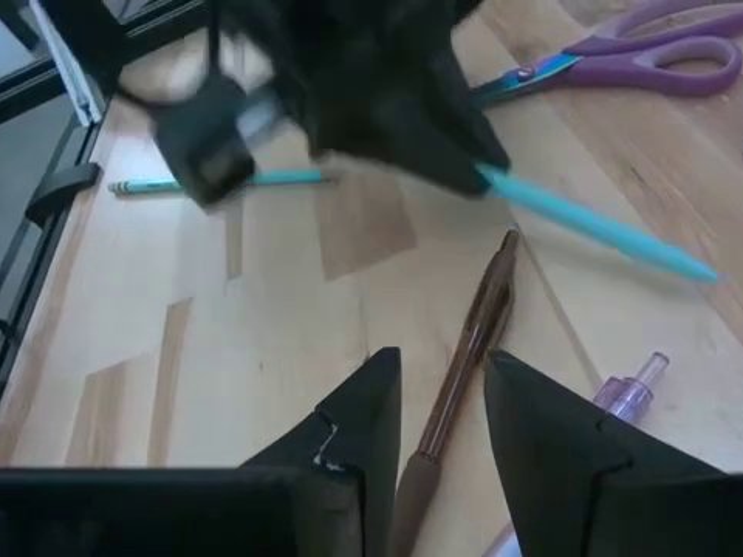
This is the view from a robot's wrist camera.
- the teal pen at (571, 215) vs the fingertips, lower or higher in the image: higher
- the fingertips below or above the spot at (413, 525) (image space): above
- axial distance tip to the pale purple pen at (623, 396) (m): 0.038
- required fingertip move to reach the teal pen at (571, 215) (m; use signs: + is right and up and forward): 0.056, 0.012, 0.092
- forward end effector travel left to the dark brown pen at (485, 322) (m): 0.075
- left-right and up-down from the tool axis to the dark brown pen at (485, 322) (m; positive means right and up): 0.022, -0.024
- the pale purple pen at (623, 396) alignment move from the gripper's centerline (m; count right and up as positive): 0.060, -0.033
